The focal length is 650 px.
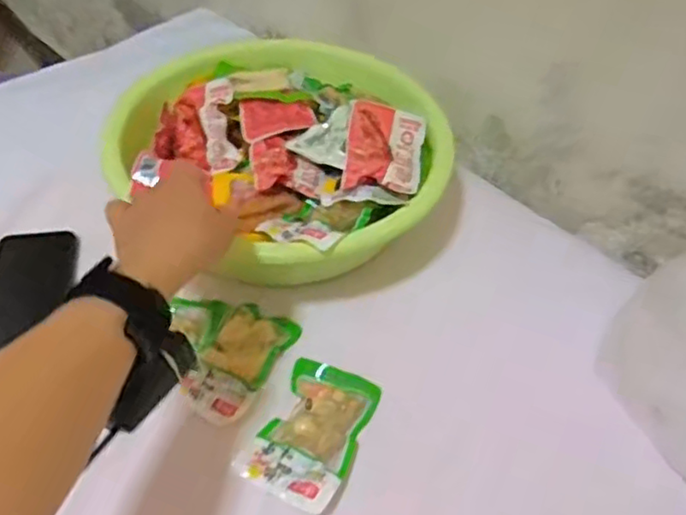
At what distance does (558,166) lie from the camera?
2.359ft

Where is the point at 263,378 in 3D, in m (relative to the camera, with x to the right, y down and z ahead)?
(-0.070, 0.106, 0.565)

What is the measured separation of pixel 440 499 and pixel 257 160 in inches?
13.90

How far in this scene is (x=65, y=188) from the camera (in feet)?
2.858

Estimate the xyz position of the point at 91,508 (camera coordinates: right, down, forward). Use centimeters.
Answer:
(-19.2, 19.1, 49.4)

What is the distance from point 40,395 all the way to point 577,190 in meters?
0.588

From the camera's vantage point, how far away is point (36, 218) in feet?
2.779

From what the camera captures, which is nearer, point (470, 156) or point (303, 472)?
point (303, 472)

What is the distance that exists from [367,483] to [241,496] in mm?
99

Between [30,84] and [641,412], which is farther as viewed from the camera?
[30,84]

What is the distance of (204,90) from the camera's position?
0.712 metres

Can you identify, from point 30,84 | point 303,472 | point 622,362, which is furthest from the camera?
point 30,84

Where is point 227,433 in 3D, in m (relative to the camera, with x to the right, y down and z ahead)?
(-0.094, 0.143, 0.528)

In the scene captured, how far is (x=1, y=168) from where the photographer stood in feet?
2.710

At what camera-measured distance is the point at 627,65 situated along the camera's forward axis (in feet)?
2.046

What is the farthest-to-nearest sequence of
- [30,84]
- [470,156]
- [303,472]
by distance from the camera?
[30,84]
[470,156]
[303,472]

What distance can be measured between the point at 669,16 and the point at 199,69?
0.473m

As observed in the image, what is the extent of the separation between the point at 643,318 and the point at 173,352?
15.37 inches

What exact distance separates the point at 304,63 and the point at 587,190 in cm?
34.5

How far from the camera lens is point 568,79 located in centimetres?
67.1

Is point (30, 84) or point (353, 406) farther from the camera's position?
point (30, 84)

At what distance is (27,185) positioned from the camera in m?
0.844

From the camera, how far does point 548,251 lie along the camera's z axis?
0.746 meters
